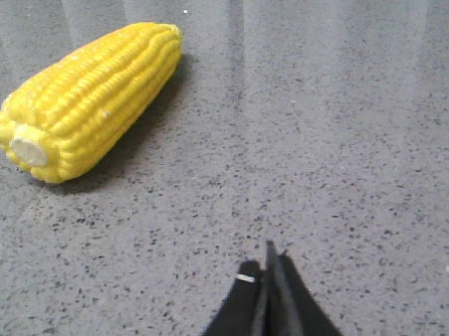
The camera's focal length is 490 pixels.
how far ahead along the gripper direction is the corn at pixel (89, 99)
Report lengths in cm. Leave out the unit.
13.1
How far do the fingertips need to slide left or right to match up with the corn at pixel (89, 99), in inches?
left by 3.3
